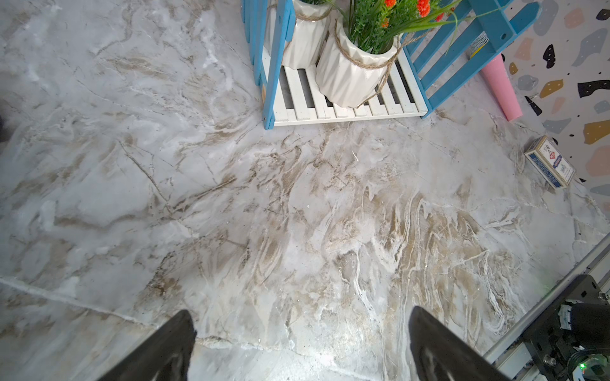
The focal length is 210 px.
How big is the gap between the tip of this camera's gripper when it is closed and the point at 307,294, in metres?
0.167

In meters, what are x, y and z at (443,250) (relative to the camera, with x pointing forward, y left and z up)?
(0.318, -0.210, -0.073)

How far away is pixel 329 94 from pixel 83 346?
0.374m

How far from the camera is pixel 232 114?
29.1cm

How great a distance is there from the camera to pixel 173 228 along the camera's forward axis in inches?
9.28

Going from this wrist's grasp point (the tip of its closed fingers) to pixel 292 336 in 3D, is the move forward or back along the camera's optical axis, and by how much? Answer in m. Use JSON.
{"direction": "forward", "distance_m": 0.141}

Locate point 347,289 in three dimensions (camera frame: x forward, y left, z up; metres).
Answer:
(0.266, -0.056, -0.106)

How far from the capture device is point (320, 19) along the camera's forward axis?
26.3 centimetres

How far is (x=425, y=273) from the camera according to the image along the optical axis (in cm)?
30.0

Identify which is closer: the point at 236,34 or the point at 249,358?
the point at 249,358

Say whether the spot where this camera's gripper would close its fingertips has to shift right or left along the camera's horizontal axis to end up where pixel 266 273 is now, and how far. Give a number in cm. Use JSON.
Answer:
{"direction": "left", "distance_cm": 4.1}

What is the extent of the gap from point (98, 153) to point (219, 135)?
0.128 meters

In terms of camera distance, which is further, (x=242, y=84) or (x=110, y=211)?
(x=242, y=84)

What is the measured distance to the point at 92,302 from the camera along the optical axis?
0.661 feet

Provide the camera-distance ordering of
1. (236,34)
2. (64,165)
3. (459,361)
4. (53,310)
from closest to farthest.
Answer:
1. (459,361)
2. (53,310)
3. (64,165)
4. (236,34)

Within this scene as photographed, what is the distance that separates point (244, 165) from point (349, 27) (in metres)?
0.201

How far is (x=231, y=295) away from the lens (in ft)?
0.761

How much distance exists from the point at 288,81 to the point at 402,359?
1.219 feet

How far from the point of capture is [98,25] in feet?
0.910

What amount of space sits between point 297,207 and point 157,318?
0.181 metres

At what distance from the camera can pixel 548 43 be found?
470 mm

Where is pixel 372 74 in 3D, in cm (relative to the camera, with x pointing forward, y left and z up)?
(26.3, -8.6, 14.1)

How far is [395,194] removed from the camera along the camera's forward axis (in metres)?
0.323

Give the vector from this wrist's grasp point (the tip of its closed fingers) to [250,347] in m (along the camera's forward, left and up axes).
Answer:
(0.129, 0.053, -0.095)

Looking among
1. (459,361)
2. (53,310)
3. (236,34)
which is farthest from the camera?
(236,34)

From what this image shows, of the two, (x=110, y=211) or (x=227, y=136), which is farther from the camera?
(x=227, y=136)

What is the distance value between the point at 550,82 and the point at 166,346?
790mm
